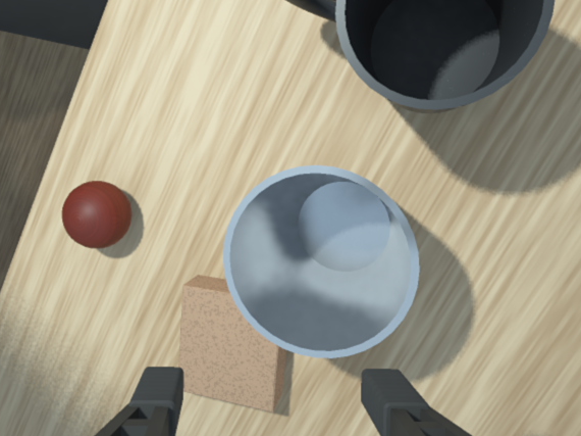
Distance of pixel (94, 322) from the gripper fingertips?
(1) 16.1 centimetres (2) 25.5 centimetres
2
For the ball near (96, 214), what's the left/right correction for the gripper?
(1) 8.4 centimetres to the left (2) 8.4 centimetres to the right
1
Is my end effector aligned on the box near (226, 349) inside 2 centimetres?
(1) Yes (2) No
2
